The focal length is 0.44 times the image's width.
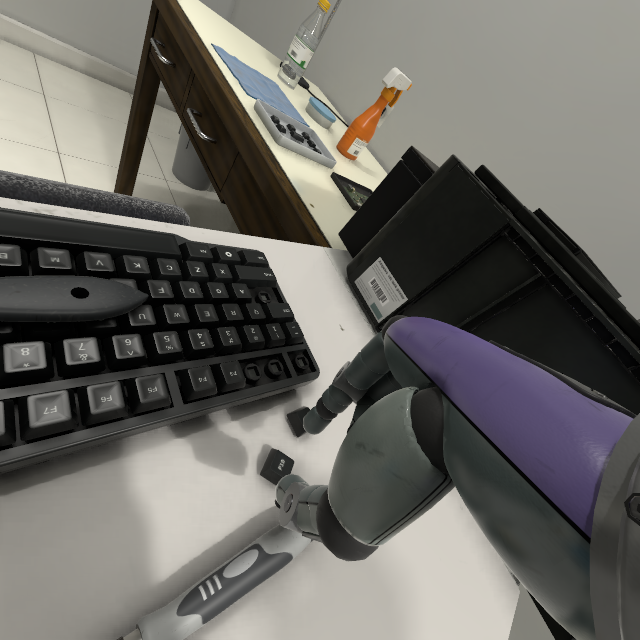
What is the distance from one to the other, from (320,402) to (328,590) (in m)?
0.105

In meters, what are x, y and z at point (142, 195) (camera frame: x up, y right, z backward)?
(0.553, -0.788, -1.317)

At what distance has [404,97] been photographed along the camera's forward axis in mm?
1019

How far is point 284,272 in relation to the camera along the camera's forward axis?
1.032ft

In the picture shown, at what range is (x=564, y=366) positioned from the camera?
0.235 m

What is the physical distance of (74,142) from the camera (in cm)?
125.9

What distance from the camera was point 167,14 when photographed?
720mm

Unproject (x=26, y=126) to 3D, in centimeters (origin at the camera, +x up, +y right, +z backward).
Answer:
(75.6, -114.7, -115.9)

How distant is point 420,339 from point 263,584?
0.151m

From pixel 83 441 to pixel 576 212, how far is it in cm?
101.9

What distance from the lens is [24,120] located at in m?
1.170

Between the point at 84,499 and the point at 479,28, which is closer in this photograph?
the point at 84,499

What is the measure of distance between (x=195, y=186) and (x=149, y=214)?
1.414 metres

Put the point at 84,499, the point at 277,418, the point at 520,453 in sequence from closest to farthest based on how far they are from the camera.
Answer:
1. the point at 520,453
2. the point at 84,499
3. the point at 277,418

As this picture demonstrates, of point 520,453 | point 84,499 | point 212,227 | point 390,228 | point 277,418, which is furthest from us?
point 212,227

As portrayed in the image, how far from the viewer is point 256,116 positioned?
59.8 cm

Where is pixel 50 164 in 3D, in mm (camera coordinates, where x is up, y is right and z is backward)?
(590, -1022, -1124)

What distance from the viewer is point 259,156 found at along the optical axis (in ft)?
1.714

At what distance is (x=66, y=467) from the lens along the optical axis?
0.132 metres

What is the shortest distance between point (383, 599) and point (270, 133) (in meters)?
0.681

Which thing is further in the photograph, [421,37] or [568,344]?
[421,37]

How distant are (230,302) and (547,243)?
27.4cm

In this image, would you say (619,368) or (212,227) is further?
(212,227)
